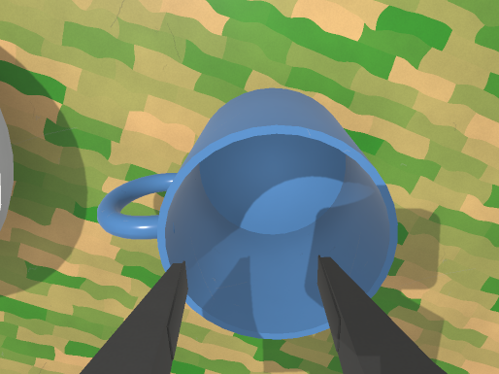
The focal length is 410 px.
Question: Is the mug beyond where the jaws end up after a 40 mm advance along their pointing direction? (yes/no)
Answer: Yes

Question: Move the jaws to point at point (134, 84): how far each way?
Answer: Approximately 62 mm left and 49 mm up.

Question: hmm, the mug... left of my hand or right?
Answer: Should be right.

Question: Check the distance from my fingertips to point (203, 229).
Answer: 79 mm, roughly.

